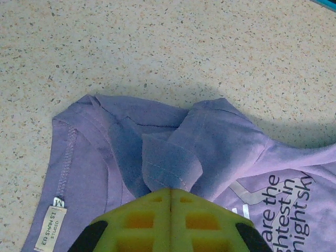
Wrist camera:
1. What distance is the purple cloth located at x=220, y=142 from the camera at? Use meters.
0.198 m
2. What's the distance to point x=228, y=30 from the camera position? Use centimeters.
28.2 cm
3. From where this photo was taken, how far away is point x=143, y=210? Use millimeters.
71 mm
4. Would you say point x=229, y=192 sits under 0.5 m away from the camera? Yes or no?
Yes
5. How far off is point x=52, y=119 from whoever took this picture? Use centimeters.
21.1 cm
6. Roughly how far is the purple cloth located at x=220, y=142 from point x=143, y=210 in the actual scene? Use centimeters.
14.1 cm
